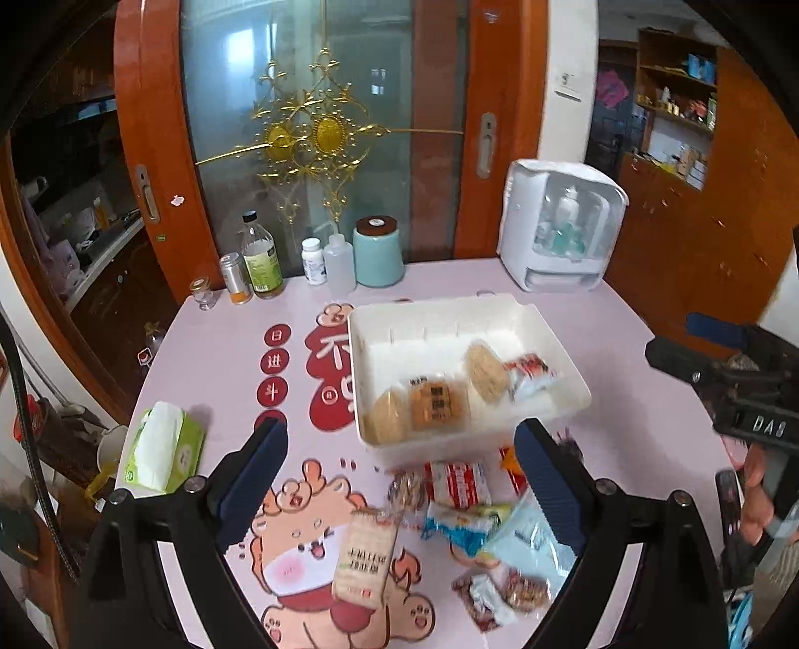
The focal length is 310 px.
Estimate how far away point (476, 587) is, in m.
0.266
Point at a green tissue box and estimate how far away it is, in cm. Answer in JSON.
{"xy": [160, 449], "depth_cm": 29.7}
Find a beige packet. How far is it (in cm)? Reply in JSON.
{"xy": [365, 558], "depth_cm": 28.7}
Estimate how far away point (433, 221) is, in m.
0.731
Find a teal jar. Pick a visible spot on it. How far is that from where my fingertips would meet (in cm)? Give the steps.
Where the fingertips would meet: at (396, 418), depth ~ 13.1 cm
Teal jar: at (379, 252), depth ~ 61.5 cm
Forward = object depth - fingertip depth = 61.5 - 13.1 = 48.4 cm
Right of the fingertips ~ -3.6 cm
Down from the fingertips ~ -21.1 cm
Distance = sqrt(forward**2 + right**2 + down**2) = sqrt(48.4**2 + (-3.6)**2 + (-21.1)**2) = 52.9 cm
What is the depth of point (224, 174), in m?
0.530
